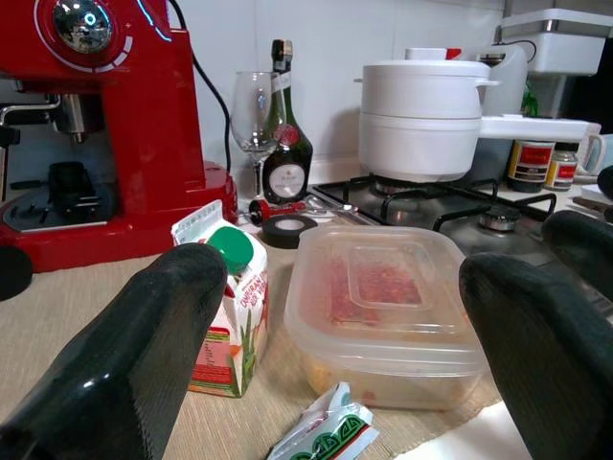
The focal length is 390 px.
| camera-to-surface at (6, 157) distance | 378 mm |
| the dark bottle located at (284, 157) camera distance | 584 mm |
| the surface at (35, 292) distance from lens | 355 mm |
